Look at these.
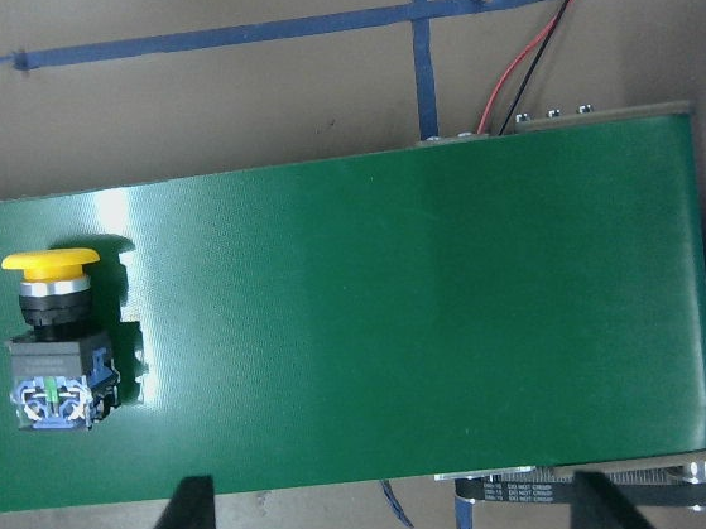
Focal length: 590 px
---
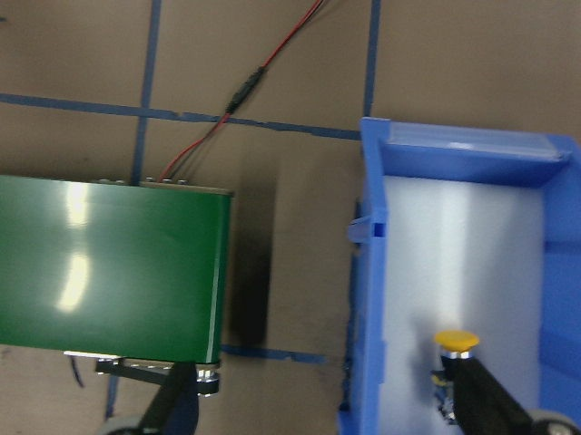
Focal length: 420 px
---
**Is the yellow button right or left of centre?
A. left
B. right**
B. right

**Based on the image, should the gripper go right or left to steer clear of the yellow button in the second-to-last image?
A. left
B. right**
B. right

